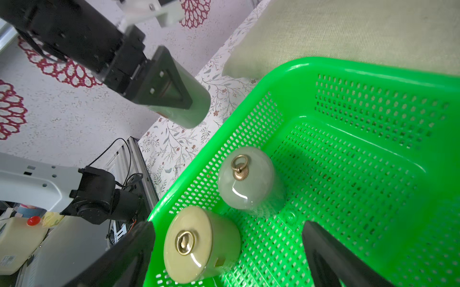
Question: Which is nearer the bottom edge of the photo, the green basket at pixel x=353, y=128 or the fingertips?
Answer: the fingertips

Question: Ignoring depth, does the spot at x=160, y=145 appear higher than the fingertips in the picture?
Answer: yes

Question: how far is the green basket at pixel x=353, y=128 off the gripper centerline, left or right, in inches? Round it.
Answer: 7in to the right

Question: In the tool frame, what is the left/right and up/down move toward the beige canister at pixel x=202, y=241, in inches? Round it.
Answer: 1in to the left, 4in down

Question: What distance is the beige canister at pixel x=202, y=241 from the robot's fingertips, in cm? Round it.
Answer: ~12cm

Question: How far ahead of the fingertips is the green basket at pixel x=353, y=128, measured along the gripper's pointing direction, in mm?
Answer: ~165mm

